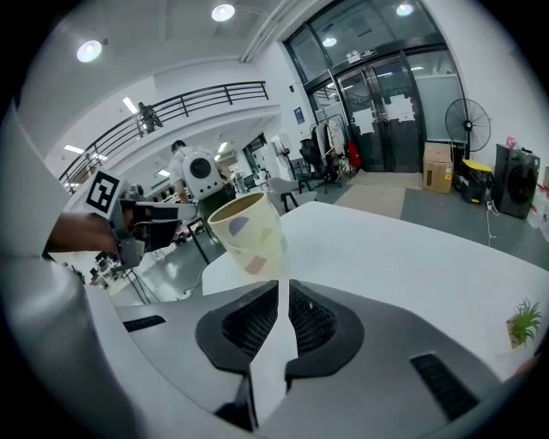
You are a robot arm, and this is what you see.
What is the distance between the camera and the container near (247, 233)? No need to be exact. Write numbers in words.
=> one foot
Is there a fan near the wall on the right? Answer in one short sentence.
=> Yes, a fan stands near the wall on the right.
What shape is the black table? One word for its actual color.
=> White
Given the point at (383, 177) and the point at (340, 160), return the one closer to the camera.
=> the point at (383, 177)
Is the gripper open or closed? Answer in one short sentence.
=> The gripper is closed or very nearly closed.
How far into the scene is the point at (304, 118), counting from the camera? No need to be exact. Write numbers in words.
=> ten feet
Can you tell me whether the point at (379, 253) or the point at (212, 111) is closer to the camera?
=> the point at (379, 253)
